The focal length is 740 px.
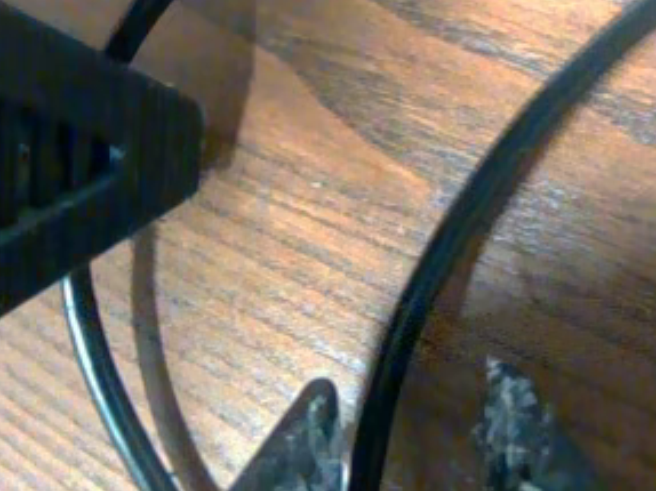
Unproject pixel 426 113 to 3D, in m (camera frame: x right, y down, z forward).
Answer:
(0.014, -0.019, 0.106)

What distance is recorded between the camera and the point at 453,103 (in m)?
0.104

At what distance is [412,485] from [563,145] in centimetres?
5.1

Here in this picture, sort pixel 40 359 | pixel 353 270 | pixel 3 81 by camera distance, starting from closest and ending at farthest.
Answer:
pixel 3 81, pixel 353 270, pixel 40 359

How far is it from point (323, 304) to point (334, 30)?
1.65 inches

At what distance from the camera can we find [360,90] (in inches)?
4.35

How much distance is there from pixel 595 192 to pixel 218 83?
0.062 metres

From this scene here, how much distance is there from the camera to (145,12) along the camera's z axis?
0.413ft

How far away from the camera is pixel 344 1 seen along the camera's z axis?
0.369 ft

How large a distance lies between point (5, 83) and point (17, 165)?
1.1 cm

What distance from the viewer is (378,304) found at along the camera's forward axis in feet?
0.350

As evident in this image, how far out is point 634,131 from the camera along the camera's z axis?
0.094 metres

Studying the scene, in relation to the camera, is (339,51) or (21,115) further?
(339,51)

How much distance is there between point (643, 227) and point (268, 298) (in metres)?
0.055

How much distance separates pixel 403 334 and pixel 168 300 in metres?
0.040

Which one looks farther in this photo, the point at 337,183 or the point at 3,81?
the point at 337,183

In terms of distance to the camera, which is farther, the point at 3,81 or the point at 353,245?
the point at 353,245

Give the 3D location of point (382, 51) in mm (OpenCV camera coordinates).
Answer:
(8, -29, 109)

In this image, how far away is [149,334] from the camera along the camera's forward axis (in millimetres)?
122

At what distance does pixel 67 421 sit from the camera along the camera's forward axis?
0.127m

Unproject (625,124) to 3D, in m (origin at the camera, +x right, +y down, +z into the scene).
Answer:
(0.040, -0.016, 0.094)

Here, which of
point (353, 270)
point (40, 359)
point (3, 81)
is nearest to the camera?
point (3, 81)

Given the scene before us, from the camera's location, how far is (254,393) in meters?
0.114
